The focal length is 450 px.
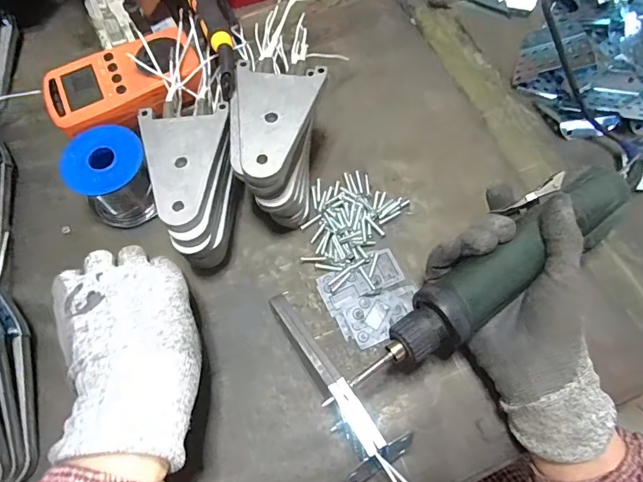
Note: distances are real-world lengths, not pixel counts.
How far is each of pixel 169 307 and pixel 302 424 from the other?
13.1 cm

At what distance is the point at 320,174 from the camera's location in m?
0.41

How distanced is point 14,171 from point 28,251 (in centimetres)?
8.5

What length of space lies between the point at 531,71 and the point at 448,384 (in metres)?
0.31

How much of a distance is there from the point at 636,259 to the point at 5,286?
1.706ft

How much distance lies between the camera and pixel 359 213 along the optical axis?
1.263ft

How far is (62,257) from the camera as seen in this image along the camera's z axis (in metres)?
0.38

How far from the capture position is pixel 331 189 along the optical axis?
398mm

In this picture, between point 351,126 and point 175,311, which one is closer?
point 175,311

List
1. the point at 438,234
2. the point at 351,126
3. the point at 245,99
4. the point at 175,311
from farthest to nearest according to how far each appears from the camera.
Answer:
the point at 351,126 → the point at 438,234 → the point at 245,99 → the point at 175,311

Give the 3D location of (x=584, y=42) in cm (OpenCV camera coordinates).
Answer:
(24.8, -18.7, 42.2)

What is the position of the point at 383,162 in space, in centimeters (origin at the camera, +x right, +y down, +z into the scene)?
(5.7, -7.2, 41.2)

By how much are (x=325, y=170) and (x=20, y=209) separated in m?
0.27

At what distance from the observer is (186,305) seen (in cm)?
28.8

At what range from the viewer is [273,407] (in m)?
0.33

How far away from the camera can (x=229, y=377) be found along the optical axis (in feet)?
1.11

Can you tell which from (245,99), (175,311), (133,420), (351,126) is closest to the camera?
(133,420)

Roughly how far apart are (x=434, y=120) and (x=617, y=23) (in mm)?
209

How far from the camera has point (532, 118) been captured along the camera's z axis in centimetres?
42.9

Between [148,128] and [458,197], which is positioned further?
[458,197]

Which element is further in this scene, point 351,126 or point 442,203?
point 351,126

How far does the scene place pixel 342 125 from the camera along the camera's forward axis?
43.4 cm

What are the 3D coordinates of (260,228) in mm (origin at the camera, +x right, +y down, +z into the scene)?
(-53, -11, 389)
